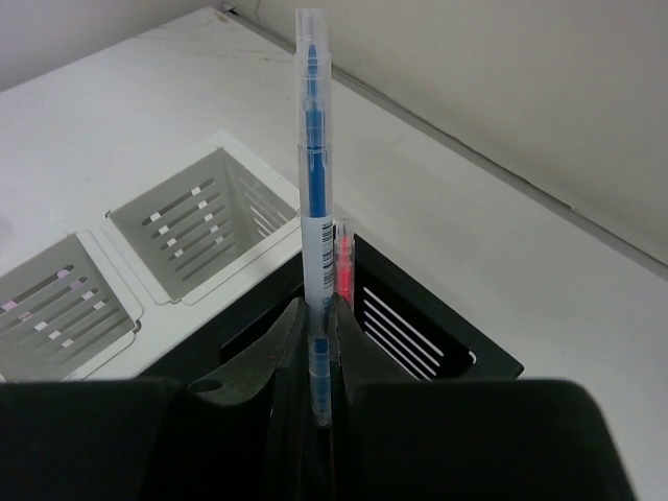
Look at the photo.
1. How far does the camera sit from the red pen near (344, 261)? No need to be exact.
around 19 centimeters
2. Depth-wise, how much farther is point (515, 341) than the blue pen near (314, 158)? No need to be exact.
around 18 centimeters
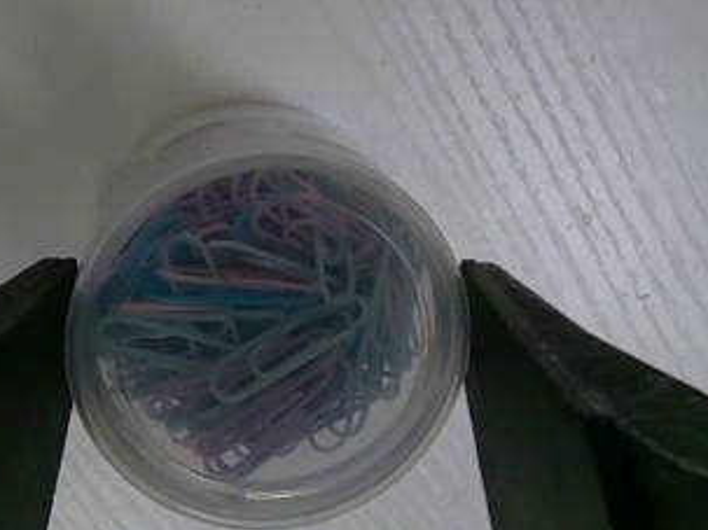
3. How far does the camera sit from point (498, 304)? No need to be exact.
around 12 centimeters
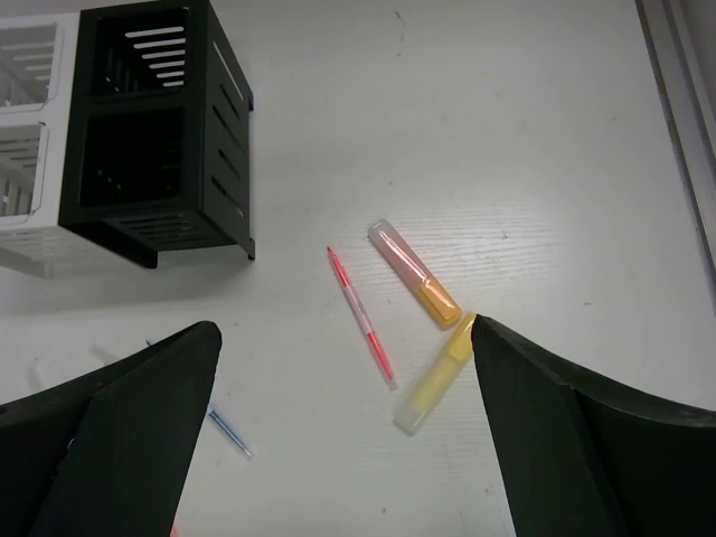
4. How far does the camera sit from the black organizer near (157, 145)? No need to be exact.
around 38 centimeters
